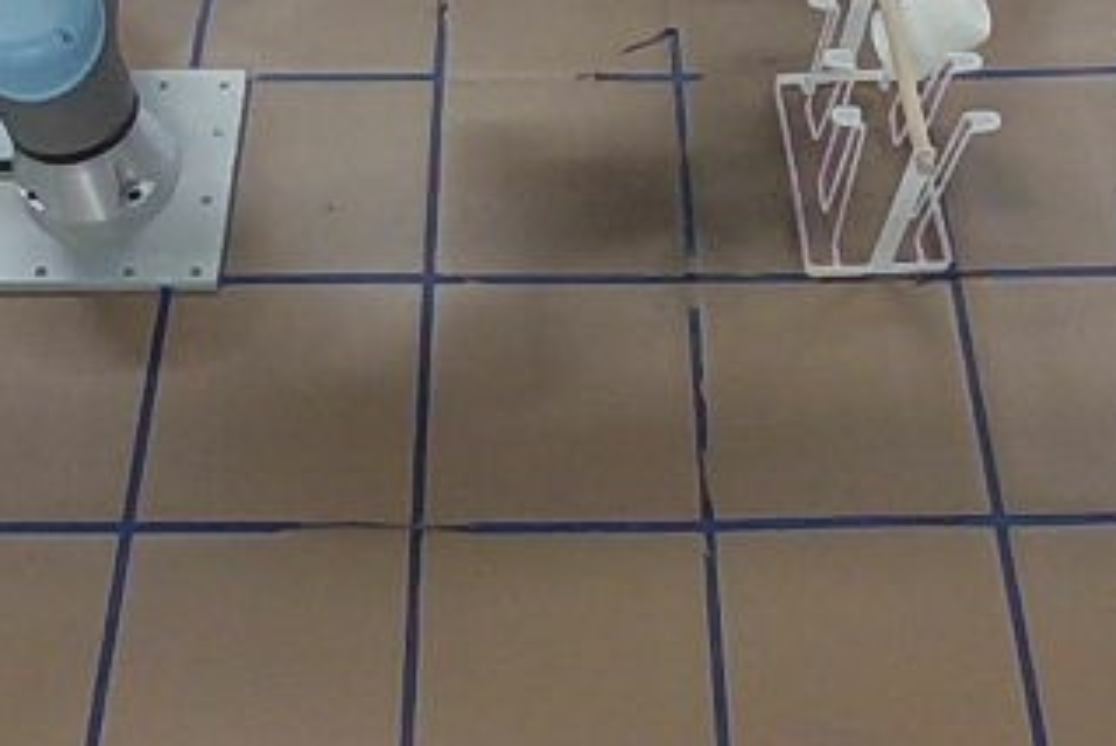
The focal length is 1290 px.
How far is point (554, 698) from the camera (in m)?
0.99
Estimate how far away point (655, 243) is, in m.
1.20
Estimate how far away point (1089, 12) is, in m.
1.34
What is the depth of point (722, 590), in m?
1.03
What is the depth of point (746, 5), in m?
1.34
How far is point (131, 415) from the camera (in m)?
1.11
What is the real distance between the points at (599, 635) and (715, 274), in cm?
35.3
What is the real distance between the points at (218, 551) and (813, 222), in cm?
60.4
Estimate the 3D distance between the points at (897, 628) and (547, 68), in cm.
64.0
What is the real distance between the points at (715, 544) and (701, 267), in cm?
26.7
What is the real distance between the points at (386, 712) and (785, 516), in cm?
35.5
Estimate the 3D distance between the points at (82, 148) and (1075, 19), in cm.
98.2
